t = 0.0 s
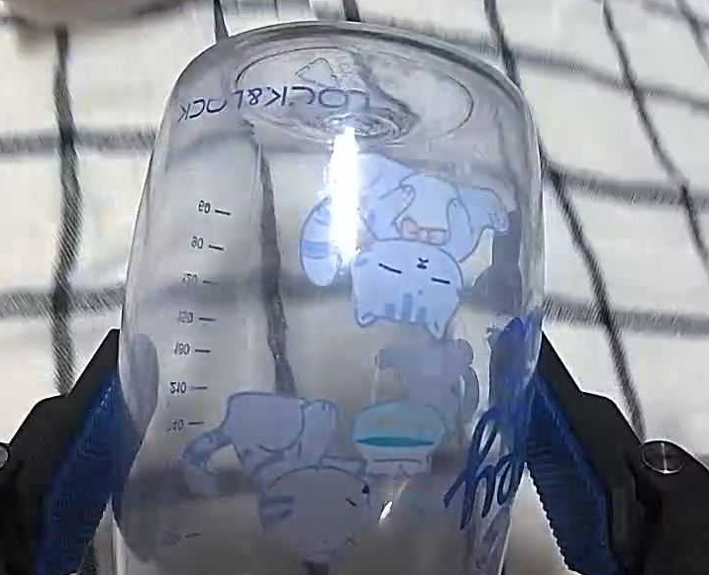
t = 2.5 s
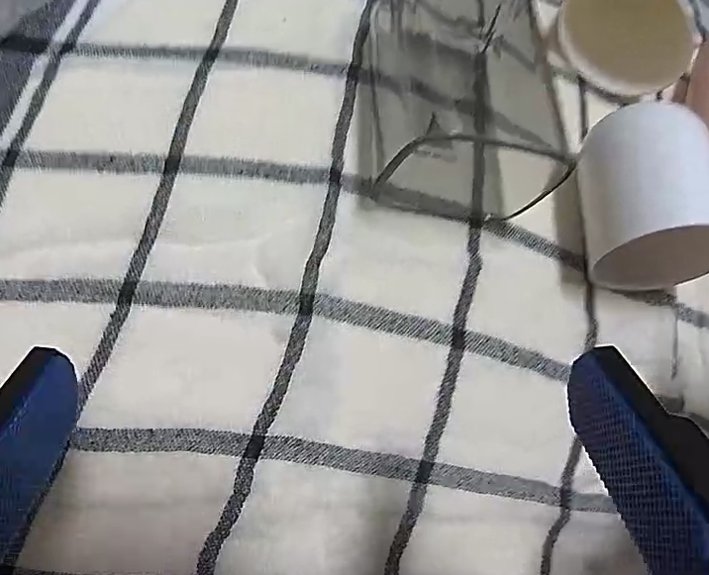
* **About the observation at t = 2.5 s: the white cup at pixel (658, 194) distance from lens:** 207 mm
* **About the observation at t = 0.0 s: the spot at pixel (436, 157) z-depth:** 79 mm
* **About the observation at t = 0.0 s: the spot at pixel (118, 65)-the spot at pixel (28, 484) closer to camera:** the spot at pixel (28, 484)
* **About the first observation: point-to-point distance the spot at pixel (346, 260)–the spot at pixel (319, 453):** 24 mm
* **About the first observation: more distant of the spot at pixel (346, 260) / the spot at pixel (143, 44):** the spot at pixel (143, 44)
